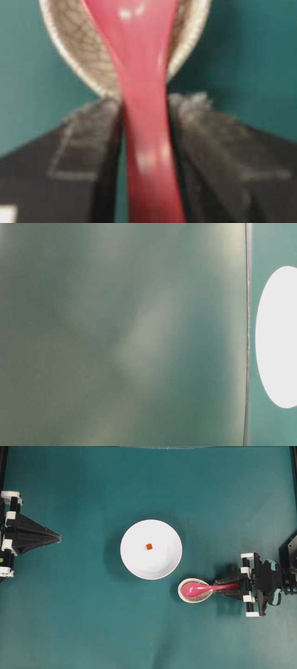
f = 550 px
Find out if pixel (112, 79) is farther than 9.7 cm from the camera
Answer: Yes.
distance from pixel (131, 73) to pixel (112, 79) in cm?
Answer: Approx. 1.7 cm.
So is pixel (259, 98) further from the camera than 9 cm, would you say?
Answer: Yes.
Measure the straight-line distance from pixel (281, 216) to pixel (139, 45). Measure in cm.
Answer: Approx. 11.4 cm.
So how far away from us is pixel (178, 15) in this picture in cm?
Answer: Approx. 20.8 cm.
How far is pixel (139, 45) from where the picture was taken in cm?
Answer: Approx. 18.5 cm.
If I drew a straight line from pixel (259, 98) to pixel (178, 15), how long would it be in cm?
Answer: Approx. 4.5 cm.
